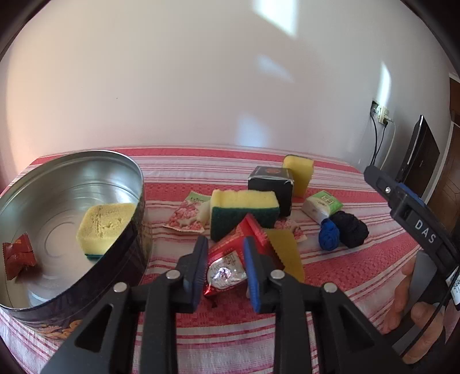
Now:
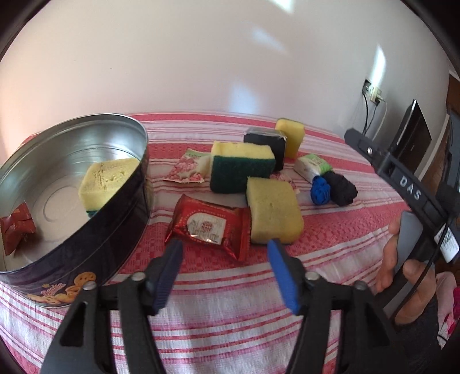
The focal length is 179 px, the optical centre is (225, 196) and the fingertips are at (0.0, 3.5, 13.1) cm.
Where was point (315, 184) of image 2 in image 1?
[324, 229]
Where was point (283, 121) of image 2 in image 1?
[291, 158]
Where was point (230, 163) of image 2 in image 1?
[230, 215]
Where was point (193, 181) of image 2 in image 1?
[193, 231]
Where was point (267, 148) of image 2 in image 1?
[271, 195]
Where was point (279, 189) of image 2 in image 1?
[281, 240]
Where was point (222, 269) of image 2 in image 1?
[218, 326]
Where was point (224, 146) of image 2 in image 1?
[225, 196]
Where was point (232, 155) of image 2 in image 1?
[232, 206]
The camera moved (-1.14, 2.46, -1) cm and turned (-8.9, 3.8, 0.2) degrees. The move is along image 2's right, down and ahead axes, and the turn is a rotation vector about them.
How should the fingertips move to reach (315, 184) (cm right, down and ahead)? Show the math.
Same point in image 1: (324, 229)
Lens distortion: too large to triangulate
Depth ~ 21.4 cm
Right of the camera ~ 11.8 cm
Down from the camera ~ -1.6 cm
Offset = (right, down, depth) - fingertips = (11.8, -1.6, 21.4) - (0.0, 3.5, 13.1) = (11.8, -5.1, 8.3) cm
Is that point where the fingertips would close? no
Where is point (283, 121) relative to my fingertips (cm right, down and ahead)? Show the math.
Same point in image 1: (291, 158)
Lens distortion: too large to triangulate
Depth ~ 27.8 cm
Right of the camera ~ 9.9 cm
Down from the camera ~ -13.0 cm
Offset = (right, down, depth) - fingertips = (9.9, -13.0, 27.8) - (0.0, 3.5, 13.1) = (9.9, -16.5, 14.7) cm
Is that point where the fingertips would close? no
